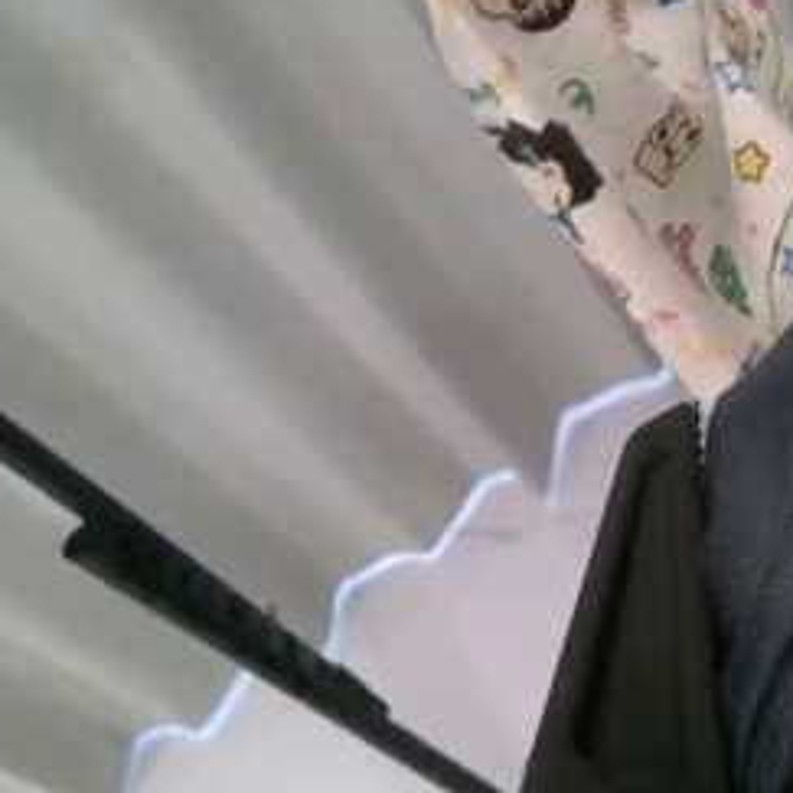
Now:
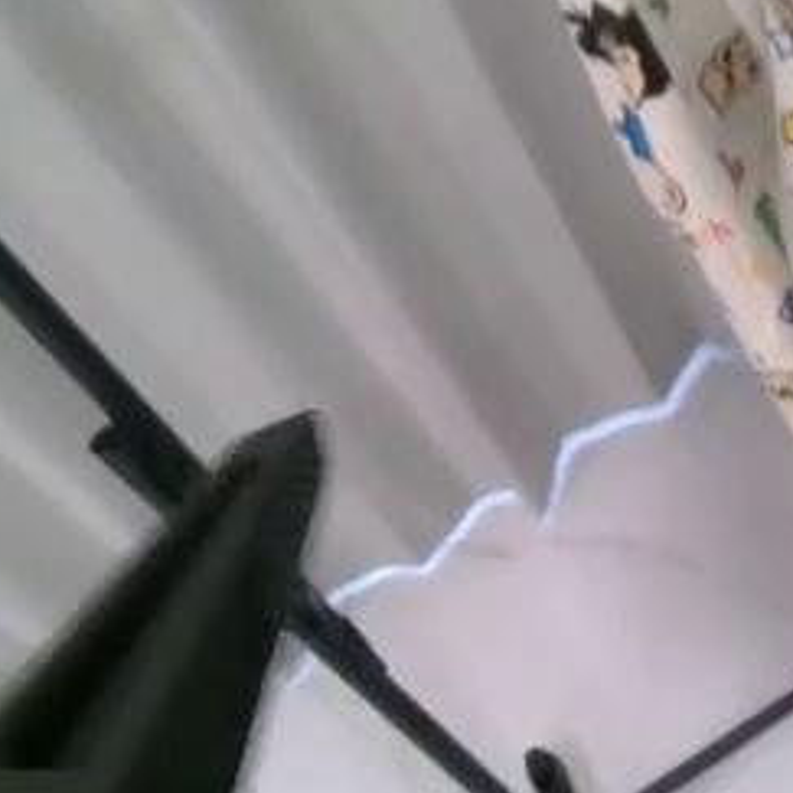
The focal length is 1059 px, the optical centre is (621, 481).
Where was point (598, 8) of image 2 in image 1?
[515, 125]
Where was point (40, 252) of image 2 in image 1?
[14, 288]
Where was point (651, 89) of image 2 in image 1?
[578, 197]
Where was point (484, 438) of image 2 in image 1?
[478, 428]
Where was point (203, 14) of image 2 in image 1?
[150, 33]
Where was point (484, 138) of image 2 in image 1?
[452, 128]
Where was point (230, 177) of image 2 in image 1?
[196, 194]
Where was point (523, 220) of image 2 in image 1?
[500, 206]
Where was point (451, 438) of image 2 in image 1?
[447, 427]
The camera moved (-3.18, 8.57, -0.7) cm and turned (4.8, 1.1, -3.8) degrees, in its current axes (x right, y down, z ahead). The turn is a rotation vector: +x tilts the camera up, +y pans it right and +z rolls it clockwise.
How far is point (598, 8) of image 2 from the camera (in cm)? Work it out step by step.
In image 1: (515, 125)
Lens distortion: small
Corrected for the turn = (515, 125) rotated by (-4.8, -1.1, 3.8) degrees = (518, 214)
Shift in y = 214 - 8 = 206 px
Pixels from centre = 214 - 481 = -267 px
Depth = (focal length · move down - pixels from centre · move ahead) / shift = (1059 · 8.57 - (-267) · (-0.7)) / 206 = (9075.63 - 186.9) / 206 = 8888.73 / 206 = 43.1 cm
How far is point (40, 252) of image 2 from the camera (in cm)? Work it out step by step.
In image 1: (14, 288)
Lens distortion: too large to triangulate
Depth by eye ≈ 108.5 cm
